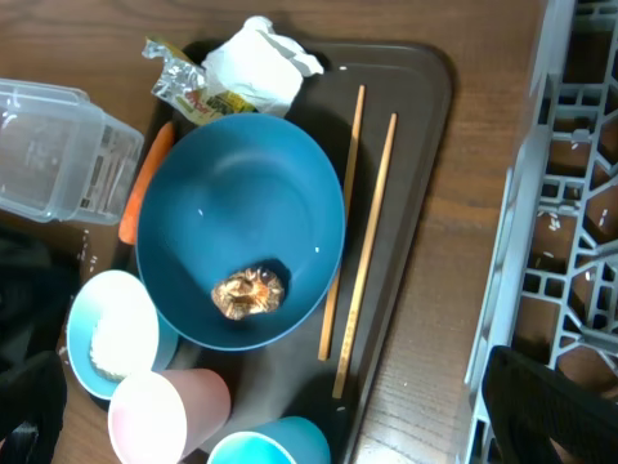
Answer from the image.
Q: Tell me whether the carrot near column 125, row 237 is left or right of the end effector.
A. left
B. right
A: A
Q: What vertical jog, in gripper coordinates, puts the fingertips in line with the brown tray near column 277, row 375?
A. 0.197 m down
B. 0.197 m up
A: A
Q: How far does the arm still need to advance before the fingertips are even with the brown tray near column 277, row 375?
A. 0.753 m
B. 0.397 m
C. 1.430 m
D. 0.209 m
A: D
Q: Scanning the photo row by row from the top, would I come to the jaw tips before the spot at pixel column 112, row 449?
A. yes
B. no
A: A
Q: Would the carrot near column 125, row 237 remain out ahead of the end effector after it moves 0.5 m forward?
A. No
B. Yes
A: A
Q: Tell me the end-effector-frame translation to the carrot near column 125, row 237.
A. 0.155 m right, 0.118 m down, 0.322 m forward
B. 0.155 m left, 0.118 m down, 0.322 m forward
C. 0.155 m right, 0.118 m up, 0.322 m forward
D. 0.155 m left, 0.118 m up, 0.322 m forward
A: B
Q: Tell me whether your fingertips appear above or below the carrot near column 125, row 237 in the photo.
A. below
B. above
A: A
